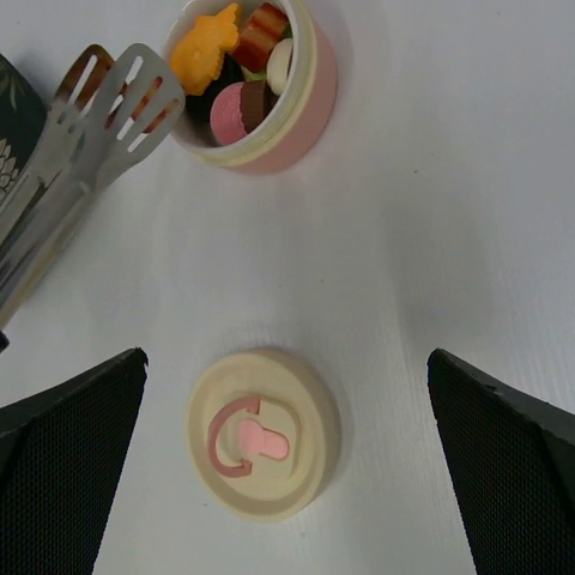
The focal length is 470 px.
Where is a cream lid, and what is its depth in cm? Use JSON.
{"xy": [264, 419], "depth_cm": 31.4}
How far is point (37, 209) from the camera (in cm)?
22.1
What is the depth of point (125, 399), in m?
0.133
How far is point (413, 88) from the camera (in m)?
0.286
